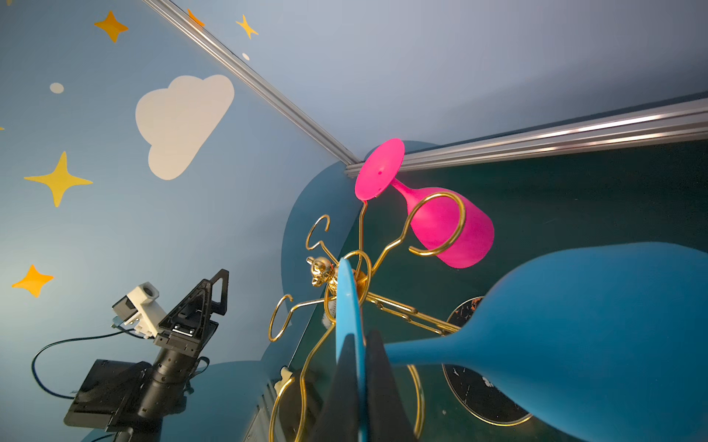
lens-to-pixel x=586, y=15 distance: 28.5cm
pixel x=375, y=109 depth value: 61.0cm
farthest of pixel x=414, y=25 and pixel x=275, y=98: pixel x=275, y=98
